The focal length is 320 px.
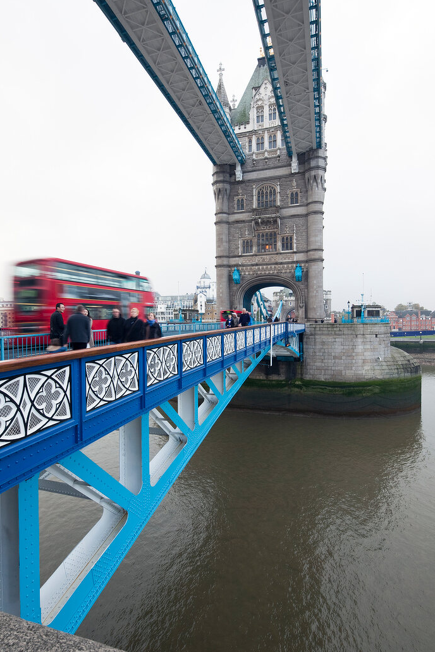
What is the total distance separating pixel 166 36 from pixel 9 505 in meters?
21.0

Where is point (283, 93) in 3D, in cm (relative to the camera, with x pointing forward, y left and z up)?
(1999, -406, 1430)

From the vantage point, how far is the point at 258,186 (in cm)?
2621

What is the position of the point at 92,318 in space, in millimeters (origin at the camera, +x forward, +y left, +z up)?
(11085, 4310, 244)

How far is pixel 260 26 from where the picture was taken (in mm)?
16862

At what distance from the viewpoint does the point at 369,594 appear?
6.34m

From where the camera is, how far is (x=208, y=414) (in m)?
7.02

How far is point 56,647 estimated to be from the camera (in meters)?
1.35

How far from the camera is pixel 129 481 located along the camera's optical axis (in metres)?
4.16

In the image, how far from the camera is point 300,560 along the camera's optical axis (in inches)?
284

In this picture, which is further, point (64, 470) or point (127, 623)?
point (127, 623)

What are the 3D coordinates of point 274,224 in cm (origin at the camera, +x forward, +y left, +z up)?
(2550, -451, 798)

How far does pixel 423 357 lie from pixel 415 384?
1093 inches

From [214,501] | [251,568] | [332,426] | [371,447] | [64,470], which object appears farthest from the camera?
[332,426]

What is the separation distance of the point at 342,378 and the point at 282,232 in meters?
12.5

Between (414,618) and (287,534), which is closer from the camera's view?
(414,618)

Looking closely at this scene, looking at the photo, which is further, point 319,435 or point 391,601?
point 319,435

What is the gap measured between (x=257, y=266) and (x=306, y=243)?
13.6ft

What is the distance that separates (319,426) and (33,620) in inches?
618

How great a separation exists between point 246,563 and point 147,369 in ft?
18.4

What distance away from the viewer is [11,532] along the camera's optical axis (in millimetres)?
2633

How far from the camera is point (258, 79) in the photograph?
28458mm

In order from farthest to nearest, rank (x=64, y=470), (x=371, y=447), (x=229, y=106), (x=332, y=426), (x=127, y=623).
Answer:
(x=229, y=106) > (x=332, y=426) > (x=371, y=447) > (x=127, y=623) > (x=64, y=470)
